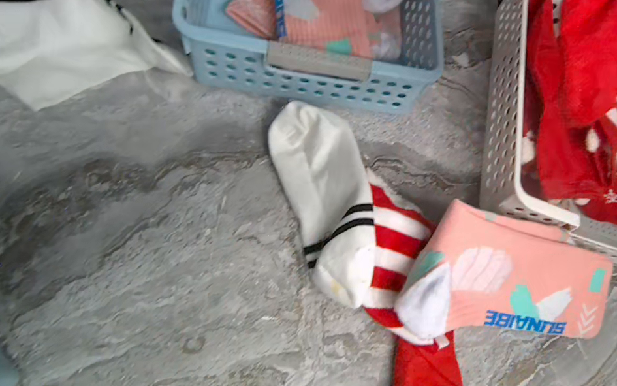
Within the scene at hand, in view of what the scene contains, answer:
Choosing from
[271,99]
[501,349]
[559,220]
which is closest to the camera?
[559,220]

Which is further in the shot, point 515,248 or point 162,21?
point 162,21

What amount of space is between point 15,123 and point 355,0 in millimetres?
275

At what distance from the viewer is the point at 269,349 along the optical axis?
346 millimetres

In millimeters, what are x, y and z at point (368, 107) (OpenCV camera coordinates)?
(60, -77, 415)

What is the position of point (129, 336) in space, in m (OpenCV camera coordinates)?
(-0.116, 0.092, 0.340)

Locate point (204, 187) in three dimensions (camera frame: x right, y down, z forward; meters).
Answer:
(-0.078, -0.004, 0.385)

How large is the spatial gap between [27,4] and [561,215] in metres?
0.432

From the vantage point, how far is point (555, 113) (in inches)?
14.62

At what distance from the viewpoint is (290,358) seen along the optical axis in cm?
34.5

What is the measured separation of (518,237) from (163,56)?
0.306 meters

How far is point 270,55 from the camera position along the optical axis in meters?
0.338

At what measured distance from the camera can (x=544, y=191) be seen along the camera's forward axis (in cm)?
36.9

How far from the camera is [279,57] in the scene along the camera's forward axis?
0.340 metres

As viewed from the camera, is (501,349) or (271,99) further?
(271,99)

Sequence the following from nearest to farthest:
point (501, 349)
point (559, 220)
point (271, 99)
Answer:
point (559, 220) < point (501, 349) < point (271, 99)

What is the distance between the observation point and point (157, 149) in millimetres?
391

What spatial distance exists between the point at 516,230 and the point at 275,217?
20.0 cm

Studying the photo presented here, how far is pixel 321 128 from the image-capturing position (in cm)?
38.5

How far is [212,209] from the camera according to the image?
0.379 m

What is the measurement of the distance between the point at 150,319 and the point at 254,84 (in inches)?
7.51

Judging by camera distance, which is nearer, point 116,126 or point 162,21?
point 116,126

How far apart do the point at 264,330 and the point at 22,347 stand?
0.146 meters
